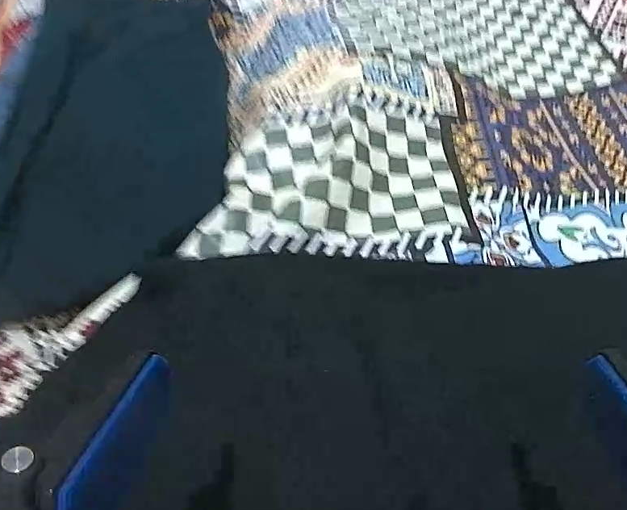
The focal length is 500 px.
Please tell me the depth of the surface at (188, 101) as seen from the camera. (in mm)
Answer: 414 mm
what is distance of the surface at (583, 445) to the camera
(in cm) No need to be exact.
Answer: 17 cm
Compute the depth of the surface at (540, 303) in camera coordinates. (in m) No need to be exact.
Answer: 0.22 m
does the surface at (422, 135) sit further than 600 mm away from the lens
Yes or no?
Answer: No
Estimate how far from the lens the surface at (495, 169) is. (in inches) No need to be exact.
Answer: 12 in
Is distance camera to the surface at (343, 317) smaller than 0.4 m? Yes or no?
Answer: Yes
